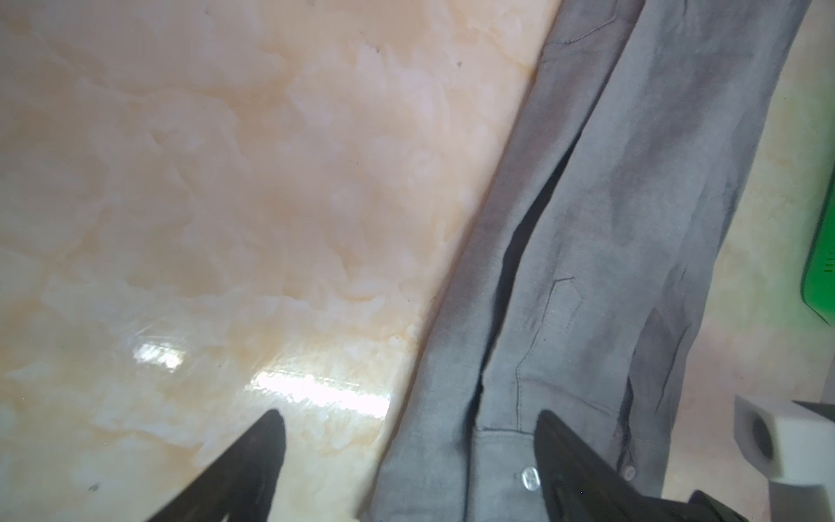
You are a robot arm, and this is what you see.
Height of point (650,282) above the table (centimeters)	2.7
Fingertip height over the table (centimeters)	6.6
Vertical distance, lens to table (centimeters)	14.6
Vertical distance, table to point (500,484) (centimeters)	2.5
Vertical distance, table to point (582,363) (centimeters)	2.1
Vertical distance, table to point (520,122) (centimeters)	0.0
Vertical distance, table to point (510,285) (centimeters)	1.7
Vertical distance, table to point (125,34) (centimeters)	0.0
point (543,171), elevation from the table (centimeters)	1.6
